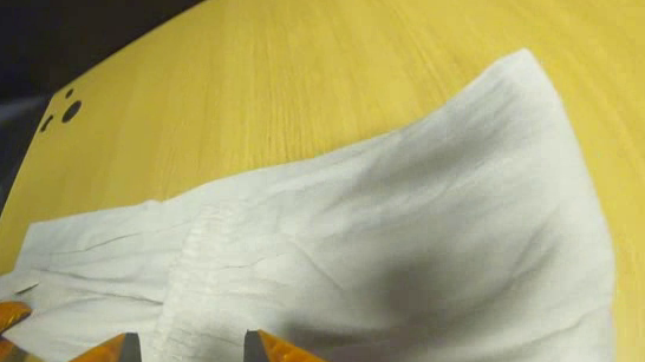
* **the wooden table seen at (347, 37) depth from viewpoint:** 14.7 inches.
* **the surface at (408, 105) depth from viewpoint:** 11.9 inches.
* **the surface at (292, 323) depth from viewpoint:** 8.6 inches.
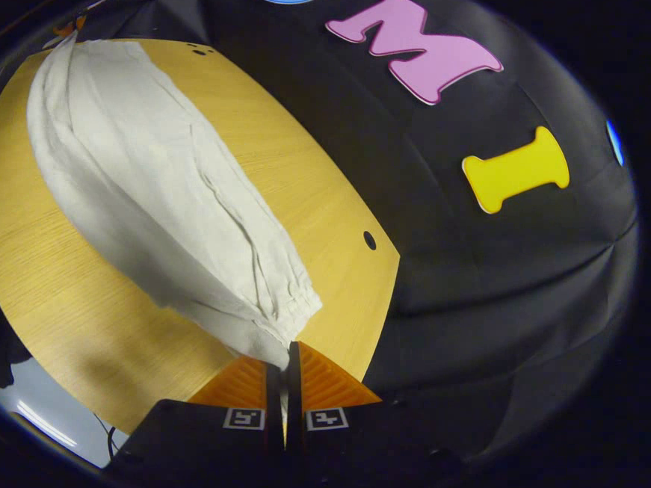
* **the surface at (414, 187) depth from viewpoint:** 24.2 inches.
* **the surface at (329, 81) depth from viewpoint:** 19.2 inches.
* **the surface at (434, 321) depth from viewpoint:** 28.6 inches.
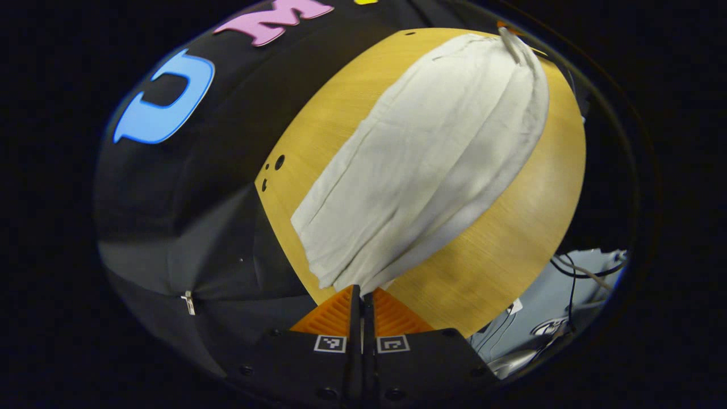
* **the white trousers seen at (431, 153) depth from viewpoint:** 6.3 inches.
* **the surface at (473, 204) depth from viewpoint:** 5.1 inches.
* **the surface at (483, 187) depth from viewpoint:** 4.9 inches.
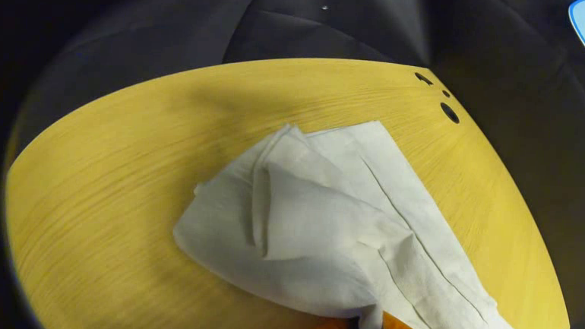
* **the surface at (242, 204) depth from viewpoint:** 5.1 inches.
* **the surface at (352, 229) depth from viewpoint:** 5.5 inches.
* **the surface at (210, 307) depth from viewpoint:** 3.8 inches.
